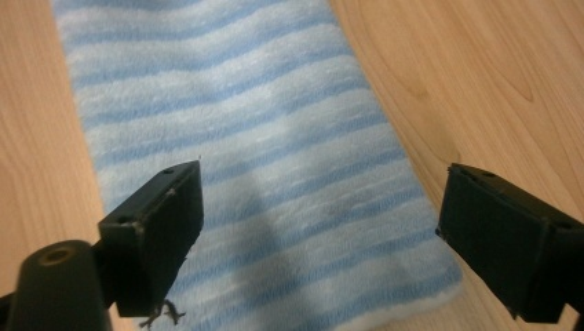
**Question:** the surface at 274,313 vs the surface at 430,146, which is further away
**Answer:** The surface at 430,146

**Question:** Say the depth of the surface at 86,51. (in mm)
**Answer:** 159 millimeters

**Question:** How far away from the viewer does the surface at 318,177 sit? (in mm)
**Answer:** 155 millimeters

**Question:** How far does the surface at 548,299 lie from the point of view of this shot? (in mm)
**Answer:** 63 millimeters

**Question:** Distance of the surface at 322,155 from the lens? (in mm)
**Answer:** 158 millimeters

